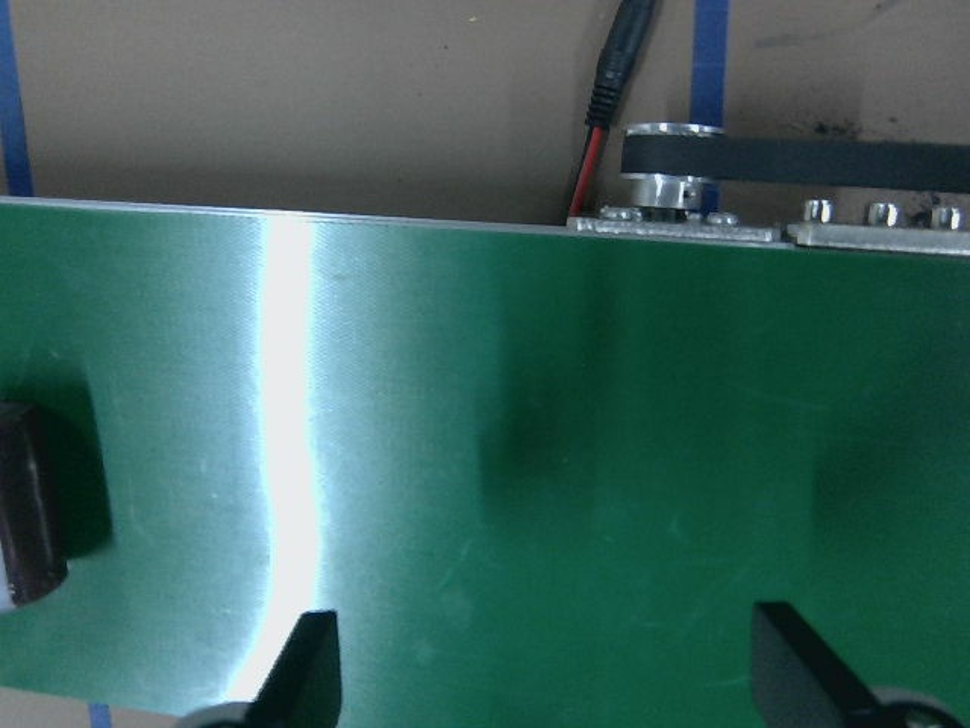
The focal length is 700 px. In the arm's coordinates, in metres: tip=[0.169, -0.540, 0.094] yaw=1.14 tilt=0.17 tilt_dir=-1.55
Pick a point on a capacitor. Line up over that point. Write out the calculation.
Capacitor: at (31, 501)
Where the gripper would land: (549, 570)
Gap right in the picture ≈ -0.138 m
Gap up in the picture ≈ 0.018 m
Picture right, in the arm's axes = (cos(yaw), sin(yaw)) = (cos(1.14), sin(1.14)) = (0.418, 0.909)
Picture up, in the arm's axes = (-sin(yaw), cos(yaw)) = (-0.909, 0.418)
Move = gap right · picture right + gap up · picture up = -0.138 · (0.418, 0.909) + 0.018 · (-0.909, 0.418) = (-0.074, -0.118) m
Goal = tip + move = (0.169, -0.540) + (-0.074, -0.118) = (0.095, -0.658) m
Distance to move = √((-0.074)² + (-0.118)²) = 0.139 m
Lined up already (within 0.02 m)? 0.139 ≥ 0.02, so no
